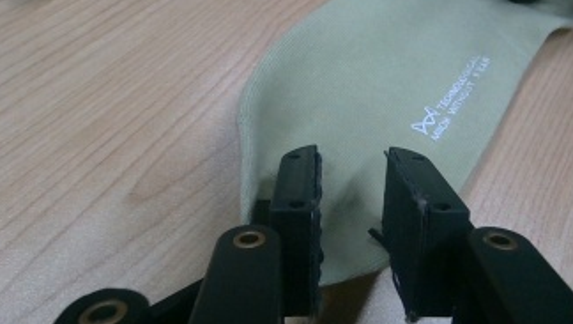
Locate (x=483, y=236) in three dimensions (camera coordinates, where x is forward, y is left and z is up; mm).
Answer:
(66, -35, -13)

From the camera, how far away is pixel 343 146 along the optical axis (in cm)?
10.8

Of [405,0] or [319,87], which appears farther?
[405,0]

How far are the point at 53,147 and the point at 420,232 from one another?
0.342 feet

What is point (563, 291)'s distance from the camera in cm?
5.3

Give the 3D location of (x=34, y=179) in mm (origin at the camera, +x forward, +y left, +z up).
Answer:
(111, 69, -5)

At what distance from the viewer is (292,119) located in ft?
0.366

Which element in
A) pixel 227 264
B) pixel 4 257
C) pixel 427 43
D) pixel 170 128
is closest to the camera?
pixel 227 264

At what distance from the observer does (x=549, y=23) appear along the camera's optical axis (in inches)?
5.86

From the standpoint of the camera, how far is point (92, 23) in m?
0.140

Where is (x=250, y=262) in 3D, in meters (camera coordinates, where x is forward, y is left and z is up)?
(0.063, 0.006, -0.016)

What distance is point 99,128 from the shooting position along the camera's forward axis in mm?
120

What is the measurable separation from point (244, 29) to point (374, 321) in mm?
109

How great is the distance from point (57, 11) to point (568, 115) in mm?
189

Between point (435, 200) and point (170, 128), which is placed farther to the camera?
point (170, 128)

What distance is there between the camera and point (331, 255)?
0.092 meters

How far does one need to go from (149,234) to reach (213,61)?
0.063 meters

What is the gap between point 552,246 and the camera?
0.110 meters

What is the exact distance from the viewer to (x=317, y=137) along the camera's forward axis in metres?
0.109

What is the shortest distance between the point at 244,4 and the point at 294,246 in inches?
4.40

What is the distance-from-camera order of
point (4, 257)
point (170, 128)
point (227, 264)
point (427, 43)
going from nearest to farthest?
1. point (227, 264)
2. point (4, 257)
3. point (170, 128)
4. point (427, 43)

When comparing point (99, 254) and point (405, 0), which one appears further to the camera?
point (405, 0)

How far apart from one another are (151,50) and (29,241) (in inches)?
2.77
